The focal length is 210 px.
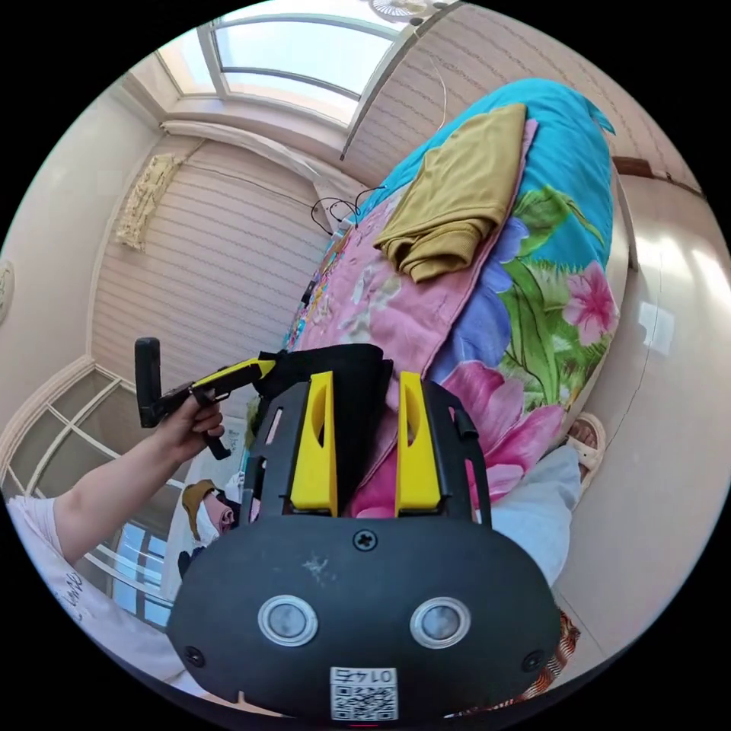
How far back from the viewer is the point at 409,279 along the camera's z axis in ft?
1.440

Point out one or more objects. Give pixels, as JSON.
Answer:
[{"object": "pink quilt", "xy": [396, 304]}]
